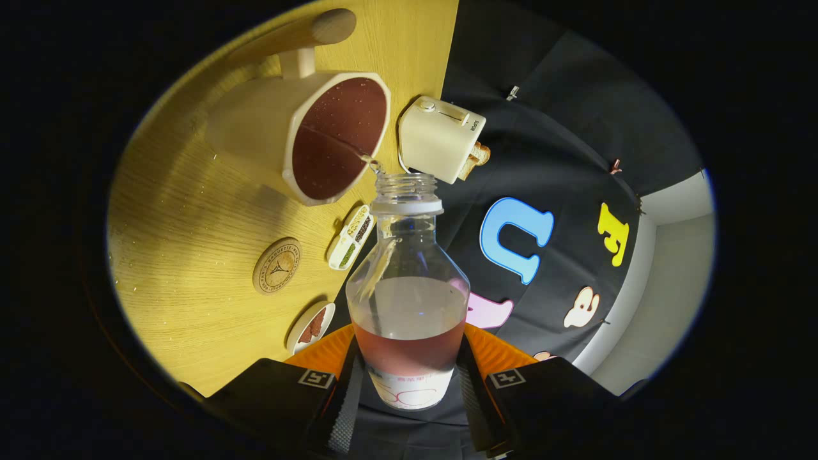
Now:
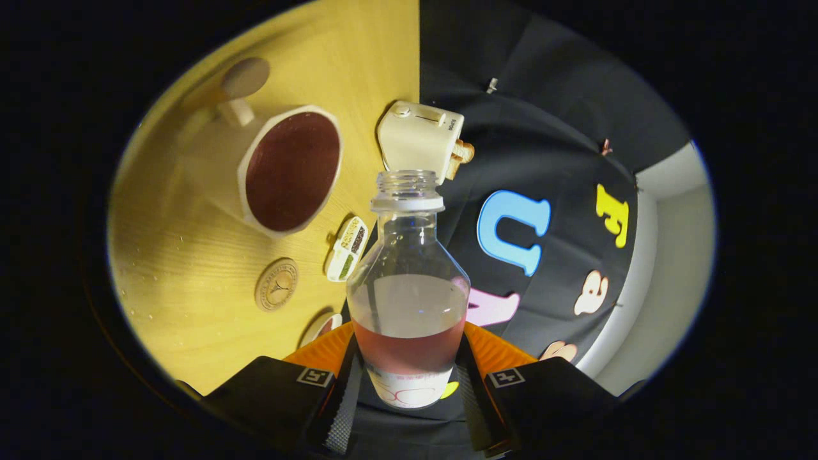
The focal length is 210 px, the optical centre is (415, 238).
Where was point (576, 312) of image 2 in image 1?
[566, 324]
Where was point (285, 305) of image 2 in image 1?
[282, 288]
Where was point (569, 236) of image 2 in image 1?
[568, 250]
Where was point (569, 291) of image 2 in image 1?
[561, 304]
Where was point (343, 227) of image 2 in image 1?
[351, 214]
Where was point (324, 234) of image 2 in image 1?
[333, 218]
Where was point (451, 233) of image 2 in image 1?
[453, 235]
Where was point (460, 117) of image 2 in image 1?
[482, 119]
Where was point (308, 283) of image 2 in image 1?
[309, 268]
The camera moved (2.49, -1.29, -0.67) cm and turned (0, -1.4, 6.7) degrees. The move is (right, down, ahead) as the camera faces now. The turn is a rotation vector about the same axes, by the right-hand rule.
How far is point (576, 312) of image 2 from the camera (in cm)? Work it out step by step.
Match in image 1: (566, 324)
Lens distortion: too large to triangulate
Depth ≈ 71.8 cm
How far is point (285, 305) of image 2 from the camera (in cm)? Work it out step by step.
Match in image 1: (282, 288)
Lens distortion: too large to triangulate
Depth ≈ 25.7 cm
